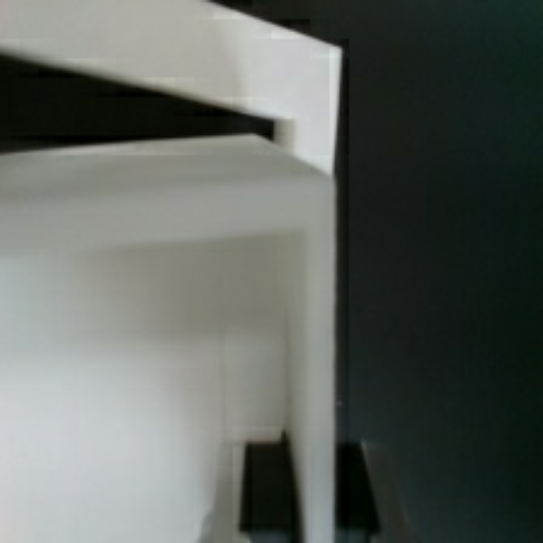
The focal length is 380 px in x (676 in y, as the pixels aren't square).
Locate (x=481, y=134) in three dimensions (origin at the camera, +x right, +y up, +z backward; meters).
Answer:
(0.127, 0.046, -0.237)

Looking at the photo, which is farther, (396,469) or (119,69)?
(396,469)

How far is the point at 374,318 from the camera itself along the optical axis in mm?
226

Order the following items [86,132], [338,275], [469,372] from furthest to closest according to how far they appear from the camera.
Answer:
[469,372], [338,275], [86,132]

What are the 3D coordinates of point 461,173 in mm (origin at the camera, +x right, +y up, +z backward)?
(114, 32, -235)

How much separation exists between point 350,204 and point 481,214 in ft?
0.31

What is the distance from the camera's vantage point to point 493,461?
270 mm

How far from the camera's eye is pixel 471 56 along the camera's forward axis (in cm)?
22.8

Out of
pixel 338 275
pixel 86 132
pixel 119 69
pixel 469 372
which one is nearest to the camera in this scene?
pixel 119 69

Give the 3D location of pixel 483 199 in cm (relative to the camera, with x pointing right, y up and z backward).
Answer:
(13.2, 2.4, -24.3)

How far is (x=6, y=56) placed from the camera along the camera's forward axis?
15.4cm

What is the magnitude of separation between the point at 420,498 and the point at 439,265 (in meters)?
0.09

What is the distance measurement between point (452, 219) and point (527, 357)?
0.09m

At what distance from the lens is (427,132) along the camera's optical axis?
224 mm

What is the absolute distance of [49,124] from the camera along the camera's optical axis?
162 millimetres

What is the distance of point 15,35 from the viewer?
0.424 feet

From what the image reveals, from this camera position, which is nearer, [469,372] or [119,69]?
[119,69]

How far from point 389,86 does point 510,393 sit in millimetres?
158

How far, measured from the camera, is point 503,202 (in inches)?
9.78

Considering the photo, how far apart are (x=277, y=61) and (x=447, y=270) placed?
0.464 ft

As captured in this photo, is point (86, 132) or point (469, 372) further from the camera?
point (469, 372)

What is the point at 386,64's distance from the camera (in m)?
0.21

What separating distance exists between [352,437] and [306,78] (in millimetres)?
126
